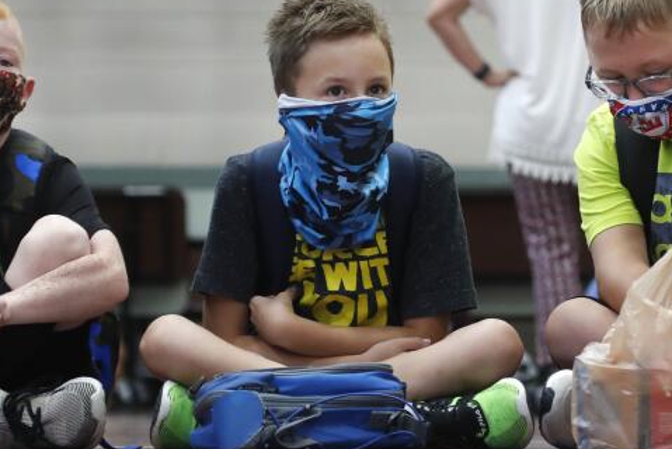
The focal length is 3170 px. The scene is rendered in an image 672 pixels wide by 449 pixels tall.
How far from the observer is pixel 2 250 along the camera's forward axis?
552cm

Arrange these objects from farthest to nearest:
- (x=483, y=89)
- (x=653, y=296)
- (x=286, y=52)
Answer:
(x=483, y=89) → (x=286, y=52) → (x=653, y=296)

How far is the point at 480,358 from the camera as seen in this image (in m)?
5.30

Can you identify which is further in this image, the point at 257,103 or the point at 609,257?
the point at 257,103

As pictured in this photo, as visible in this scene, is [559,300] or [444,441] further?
[559,300]

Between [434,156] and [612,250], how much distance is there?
1.50ft

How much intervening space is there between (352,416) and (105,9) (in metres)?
8.36

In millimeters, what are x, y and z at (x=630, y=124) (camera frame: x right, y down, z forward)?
(485, -165, 5215)

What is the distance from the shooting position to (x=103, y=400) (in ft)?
16.9

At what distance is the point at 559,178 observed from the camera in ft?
29.5

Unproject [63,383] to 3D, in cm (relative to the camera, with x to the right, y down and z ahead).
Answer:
(-45, 26, 522)

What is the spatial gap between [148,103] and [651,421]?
843 centimetres

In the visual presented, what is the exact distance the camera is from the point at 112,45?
12994 mm

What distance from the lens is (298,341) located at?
17.7 feet

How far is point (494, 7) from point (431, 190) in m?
3.73

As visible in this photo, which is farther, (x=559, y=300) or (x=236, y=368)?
(x=559, y=300)

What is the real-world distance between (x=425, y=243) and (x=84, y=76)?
7568 mm

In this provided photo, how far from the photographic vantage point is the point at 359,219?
216 inches

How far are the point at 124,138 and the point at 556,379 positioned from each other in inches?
312

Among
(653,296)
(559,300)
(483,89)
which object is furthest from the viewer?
(483,89)

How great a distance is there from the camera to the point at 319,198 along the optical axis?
17.9 feet

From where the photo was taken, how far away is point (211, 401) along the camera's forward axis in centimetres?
491

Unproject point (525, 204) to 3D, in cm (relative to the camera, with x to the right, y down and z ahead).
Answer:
(54, -6, 906)
